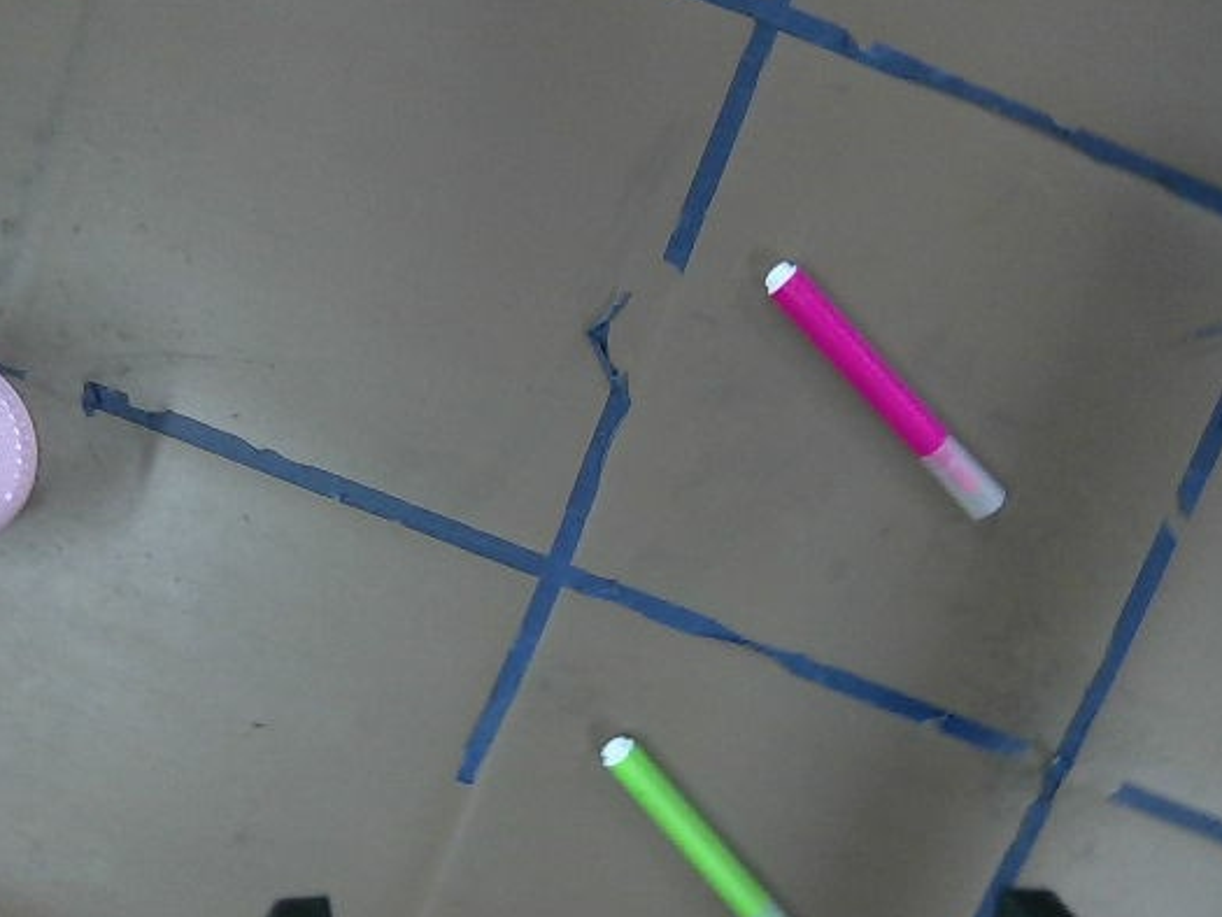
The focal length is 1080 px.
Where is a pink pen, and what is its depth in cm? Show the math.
Pixel: (797, 294)
Endpoints: (773, 269), (994, 511)
Apparent size = √((994 - 773)² + (511 - 269)²) = 328 px
Actual size ≈ 13.6 cm
Distance = focal length × actual size / apparent size = 1080 × 13.6 / 328 = 44.8 cm
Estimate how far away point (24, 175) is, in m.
0.430
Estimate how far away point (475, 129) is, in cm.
43.0
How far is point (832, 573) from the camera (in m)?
0.457
